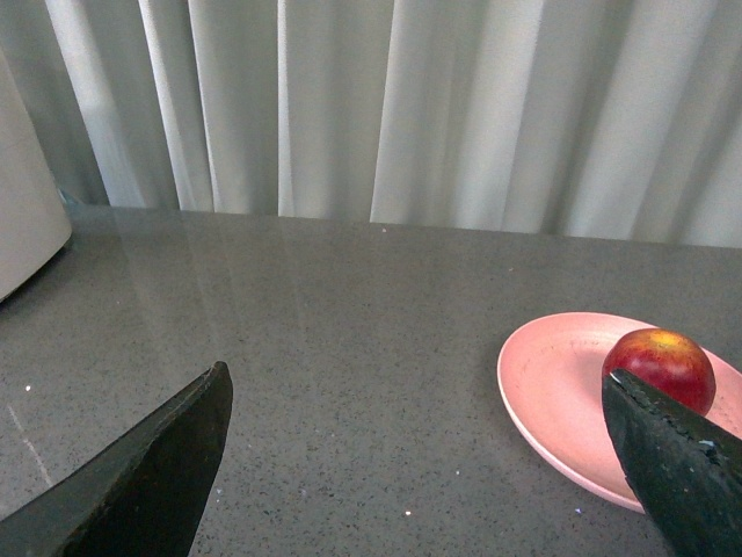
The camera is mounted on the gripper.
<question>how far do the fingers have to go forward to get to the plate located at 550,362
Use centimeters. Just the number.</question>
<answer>27.8</answer>
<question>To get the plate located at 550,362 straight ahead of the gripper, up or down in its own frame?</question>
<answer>down</answer>
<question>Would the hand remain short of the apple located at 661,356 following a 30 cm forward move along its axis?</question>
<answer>Nope.</answer>
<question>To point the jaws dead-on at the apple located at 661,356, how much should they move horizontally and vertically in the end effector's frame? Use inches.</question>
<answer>right 8.6; down 6.2</answer>
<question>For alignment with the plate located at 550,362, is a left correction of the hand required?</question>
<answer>Nope.</answer>
